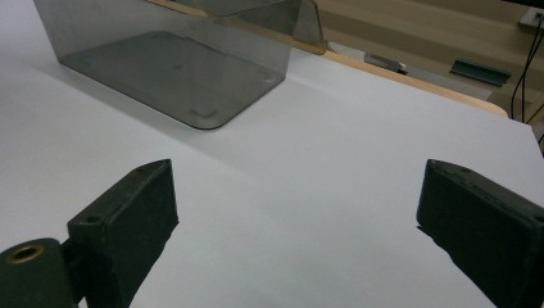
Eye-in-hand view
Which object lies further away from the lens, the spot at pixel x=90, y=143 or the spot at pixel x=457, y=12?
=> That would be the spot at pixel x=457, y=12.
Give me the depth of the spot at pixel x=45, y=46. [centimeters]
=> It's roughly 33.3 cm from the lens.
Between the spot at pixel x=45, y=46 and the spot at pixel x=90, y=143, what's the distance? [centimeters]
=> About 20.9 cm apart.
In this picture, how far from the camera is the spot at pixel x=525, y=105? [centimeters]
=> Maybe 114.9 cm.
Need to know the nearer one: the spot at pixel x=184, y=207 or the spot at pixel x=504, y=172.
=> That's the spot at pixel x=184, y=207.
What distance is the spot at pixel x=366, y=221 from the camera at? [centimeters]
=> Looks like 19.8 cm.
Based on this photo, what's the distance between the spot at pixel x=184, y=207 and the spot at pixel x=457, y=12? [centimeters]
=> Looks like 134.8 cm.
Distance from the spot at pixel x=504, y=172 to the spot at pixel x=366, y=221? [centimeters]
=> Straight line: 17.4 cm.
